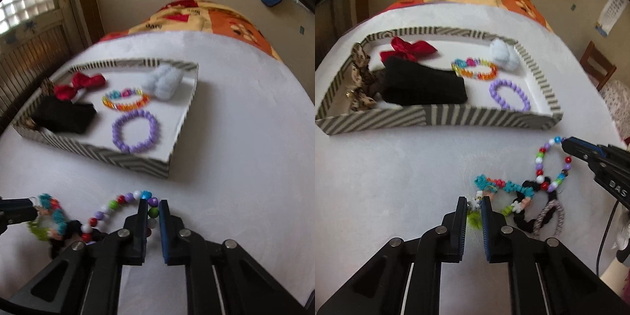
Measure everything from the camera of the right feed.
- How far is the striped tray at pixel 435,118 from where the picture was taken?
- 6 inches.
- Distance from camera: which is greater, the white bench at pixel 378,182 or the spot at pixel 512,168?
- The spot at pixel 512,168, it's more distant.
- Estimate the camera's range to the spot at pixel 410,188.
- Roughly 5 inches from the viewpoint.
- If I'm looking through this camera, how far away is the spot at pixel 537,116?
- 7 inches or so.
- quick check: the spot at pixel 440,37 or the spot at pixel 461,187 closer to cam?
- The spot at pixel 461,187 is closest.
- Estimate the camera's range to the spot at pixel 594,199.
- I'd estimate 8 inches.
